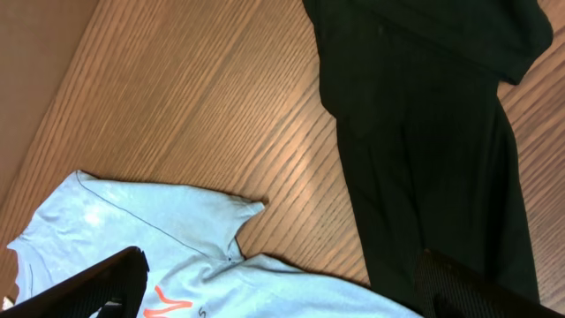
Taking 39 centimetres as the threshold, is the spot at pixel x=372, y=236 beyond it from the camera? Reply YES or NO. NO
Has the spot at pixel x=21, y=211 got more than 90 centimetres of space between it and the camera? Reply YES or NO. NO
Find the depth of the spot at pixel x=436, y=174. I'd say 25.5 centimetres.
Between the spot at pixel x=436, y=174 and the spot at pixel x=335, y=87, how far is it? roughly 12.0 centimetres
